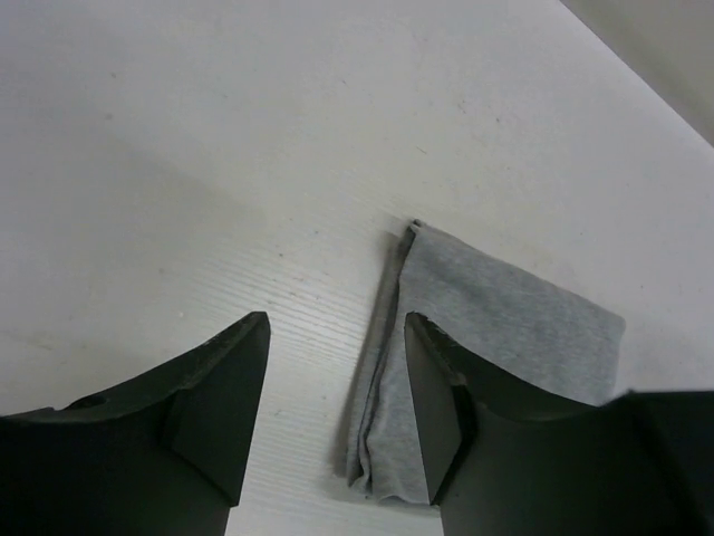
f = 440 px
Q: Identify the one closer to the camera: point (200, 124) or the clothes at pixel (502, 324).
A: Point (200, 124) is nearer the lens.
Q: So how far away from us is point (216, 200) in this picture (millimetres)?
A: About 249 mm.
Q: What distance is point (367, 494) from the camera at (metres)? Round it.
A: Its depth is about 0.26 m.
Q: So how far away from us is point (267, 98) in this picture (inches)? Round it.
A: Looks like 11 in.
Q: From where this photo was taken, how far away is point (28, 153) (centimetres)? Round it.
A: Somewhere near 21 cm.
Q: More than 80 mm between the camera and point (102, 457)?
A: nope
